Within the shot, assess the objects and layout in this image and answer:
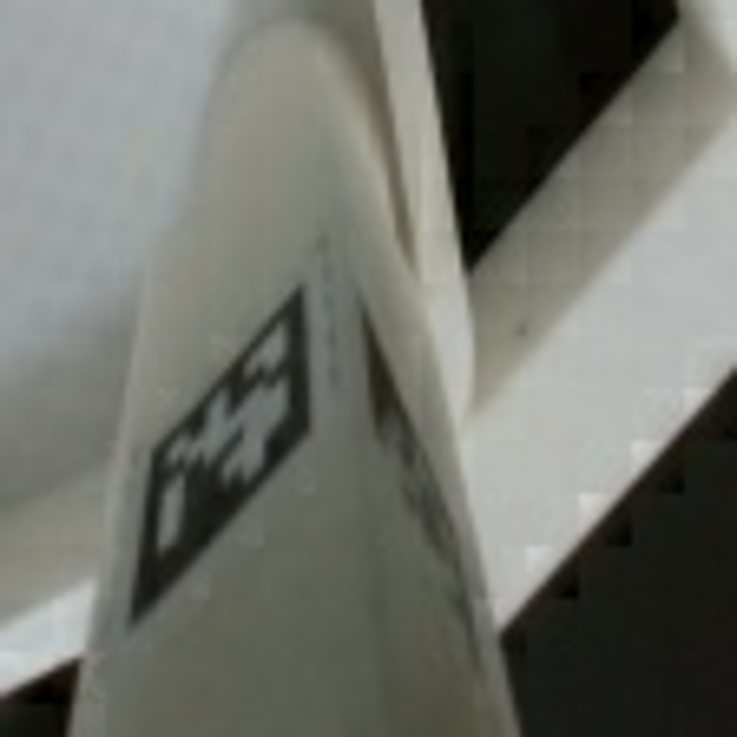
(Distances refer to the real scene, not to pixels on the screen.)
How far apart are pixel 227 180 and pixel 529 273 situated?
0.184 ft

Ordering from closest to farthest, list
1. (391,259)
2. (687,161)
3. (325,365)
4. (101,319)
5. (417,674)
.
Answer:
(417,674) → (325,365) → (391,259) → (687,161) → (101,319)

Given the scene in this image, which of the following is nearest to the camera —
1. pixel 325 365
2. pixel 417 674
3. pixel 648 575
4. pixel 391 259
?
pixel 417 674

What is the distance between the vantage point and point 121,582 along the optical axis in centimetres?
10.3

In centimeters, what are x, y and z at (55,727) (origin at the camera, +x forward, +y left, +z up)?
(21.1, 6.3, -4.0)

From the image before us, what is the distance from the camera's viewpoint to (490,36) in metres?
0.184

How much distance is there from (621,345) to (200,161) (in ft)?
0.232

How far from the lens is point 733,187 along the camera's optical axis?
0.528 ft

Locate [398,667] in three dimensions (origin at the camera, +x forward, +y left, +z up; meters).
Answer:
(0.072, -0.002, -0.011)

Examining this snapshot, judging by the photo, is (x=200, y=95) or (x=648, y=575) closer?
(x=200, y=95)

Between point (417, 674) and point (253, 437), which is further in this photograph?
point (253, 437)

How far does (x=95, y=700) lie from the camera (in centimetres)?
9.4

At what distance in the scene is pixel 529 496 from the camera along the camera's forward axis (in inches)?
6.71

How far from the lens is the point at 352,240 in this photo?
115mm

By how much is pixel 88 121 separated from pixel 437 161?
0.209 feet

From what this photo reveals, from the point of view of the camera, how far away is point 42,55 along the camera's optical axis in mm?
177

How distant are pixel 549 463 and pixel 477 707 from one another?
8.5 centimetres

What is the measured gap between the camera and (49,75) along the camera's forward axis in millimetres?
178

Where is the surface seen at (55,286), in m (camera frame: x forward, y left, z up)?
(0.186, 0.057, 0.008)

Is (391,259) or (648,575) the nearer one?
(391,259)

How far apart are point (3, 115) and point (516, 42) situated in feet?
0.299

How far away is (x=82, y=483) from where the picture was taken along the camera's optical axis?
0.194 metres

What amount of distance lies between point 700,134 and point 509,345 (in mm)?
35
